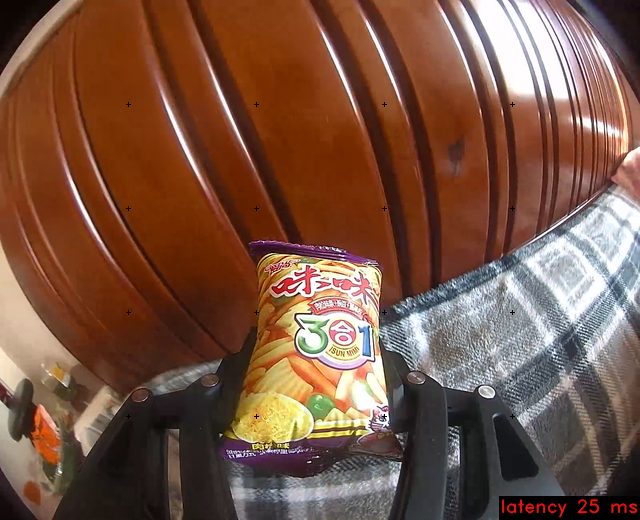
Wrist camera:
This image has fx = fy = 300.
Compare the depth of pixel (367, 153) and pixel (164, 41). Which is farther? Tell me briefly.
Pixel (367, 153) is further.
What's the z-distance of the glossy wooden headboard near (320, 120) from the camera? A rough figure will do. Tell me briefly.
It's about 15cm away.
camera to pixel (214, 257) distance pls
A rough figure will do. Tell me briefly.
I'd say 18cm.
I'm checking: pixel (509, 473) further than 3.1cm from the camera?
Yes.
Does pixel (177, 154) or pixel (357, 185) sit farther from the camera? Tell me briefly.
Pixel (357, 185) is farther.
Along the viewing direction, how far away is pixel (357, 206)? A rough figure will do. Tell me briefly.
18cm from the camera.
